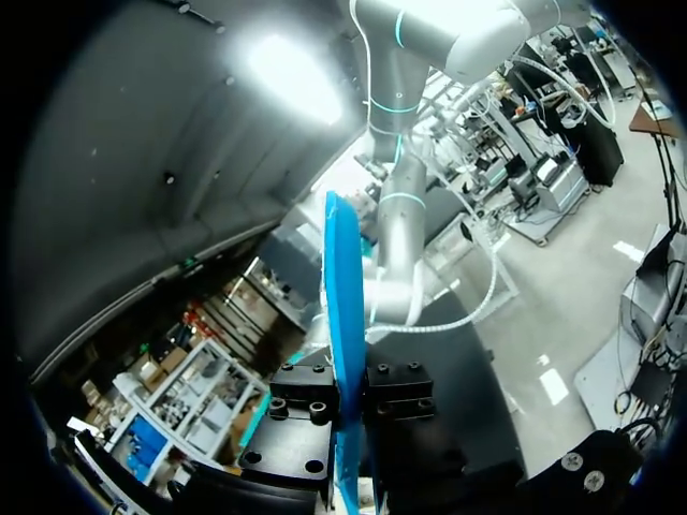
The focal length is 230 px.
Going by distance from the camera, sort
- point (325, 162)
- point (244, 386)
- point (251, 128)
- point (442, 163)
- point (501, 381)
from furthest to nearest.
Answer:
1. point (325, 162)
2. point (442, 163)
3. point (251, 128)
4. point (244, 386)
5. point (501, 381)

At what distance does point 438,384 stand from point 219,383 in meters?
2.478

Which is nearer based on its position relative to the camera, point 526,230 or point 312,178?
point 526,230

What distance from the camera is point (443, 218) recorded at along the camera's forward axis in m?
1.204

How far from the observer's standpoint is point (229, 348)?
2.713 m

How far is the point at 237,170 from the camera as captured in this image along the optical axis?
3.054 meters

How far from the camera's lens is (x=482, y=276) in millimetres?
1647

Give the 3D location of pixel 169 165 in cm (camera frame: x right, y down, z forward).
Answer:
(-212.0, -114.8, 185.7)

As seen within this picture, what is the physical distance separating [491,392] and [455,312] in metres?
0.276

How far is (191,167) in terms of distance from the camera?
221.8 cm

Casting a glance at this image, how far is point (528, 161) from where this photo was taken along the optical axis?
1288 mm

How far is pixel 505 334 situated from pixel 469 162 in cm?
297.0

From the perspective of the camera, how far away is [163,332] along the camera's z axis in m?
1.903

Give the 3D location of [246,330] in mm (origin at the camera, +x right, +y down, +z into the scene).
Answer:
(-1546, 1022, 3068)

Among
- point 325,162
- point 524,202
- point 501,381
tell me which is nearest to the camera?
point 501,381

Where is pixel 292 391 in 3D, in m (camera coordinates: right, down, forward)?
(-0.022, 0.049, 0.075)

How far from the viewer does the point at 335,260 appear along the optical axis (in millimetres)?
76

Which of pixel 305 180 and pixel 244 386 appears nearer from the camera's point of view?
pixel 244 386

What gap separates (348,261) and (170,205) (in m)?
3.449

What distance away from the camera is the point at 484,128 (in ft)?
8.482

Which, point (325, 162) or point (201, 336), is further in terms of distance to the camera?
point (325, 162)

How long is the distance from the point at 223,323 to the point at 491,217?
376.1cm

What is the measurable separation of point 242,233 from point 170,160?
189.5cm
